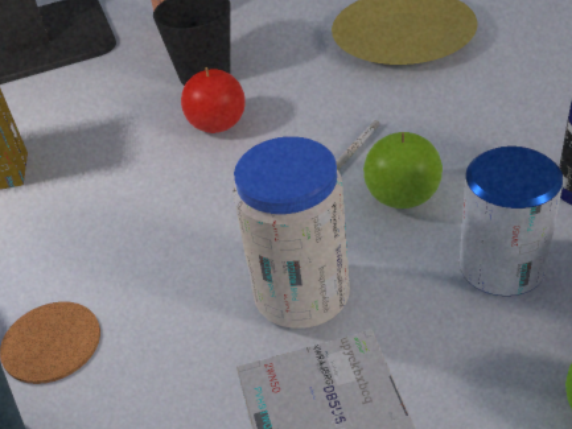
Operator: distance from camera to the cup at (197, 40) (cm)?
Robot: 90.1 cm
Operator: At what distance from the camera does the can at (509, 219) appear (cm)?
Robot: 61.1 cm
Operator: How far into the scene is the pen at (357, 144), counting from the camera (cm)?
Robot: 83.7 cm
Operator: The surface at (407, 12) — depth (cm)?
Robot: 103.1 cm
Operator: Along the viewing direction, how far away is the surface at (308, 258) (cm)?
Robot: 61.0 cm
